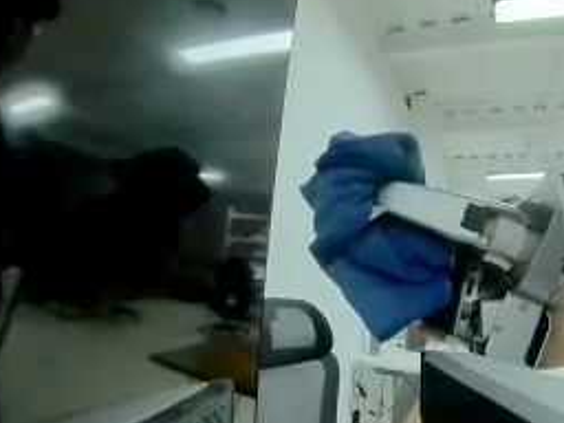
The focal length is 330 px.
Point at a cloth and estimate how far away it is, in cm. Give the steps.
Location: (364, 230)
Edges: (339, 133), (412, 324)
Apparent size = sqrt((412 - 339)^2 + (324 - 133)^2) = 204 px
Real size ≈ 14.2 cm
Distance = focal length * real size / apparent size = 330 * 14.2 / 204 = 23.0 cm
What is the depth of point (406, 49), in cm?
217.7
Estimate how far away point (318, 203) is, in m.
0.24
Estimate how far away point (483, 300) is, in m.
0.22
